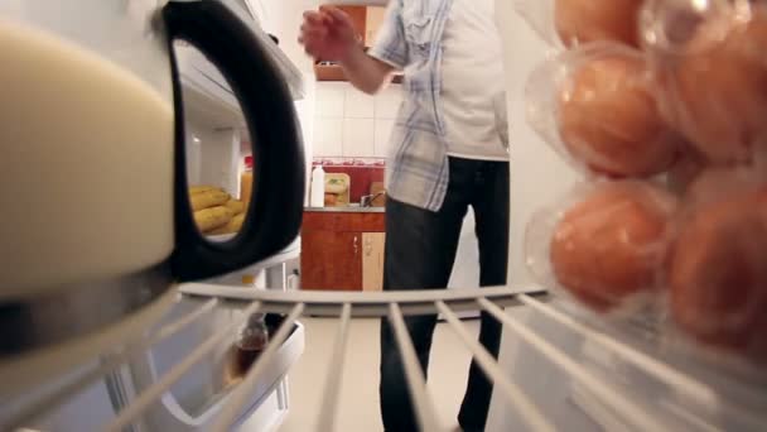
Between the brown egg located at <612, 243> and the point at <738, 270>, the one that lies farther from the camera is the brown egg located at <612, 243>.
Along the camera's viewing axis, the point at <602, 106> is 163 mm out.
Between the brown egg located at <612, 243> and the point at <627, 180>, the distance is 26 mm.
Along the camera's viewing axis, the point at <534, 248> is 190 mm out.
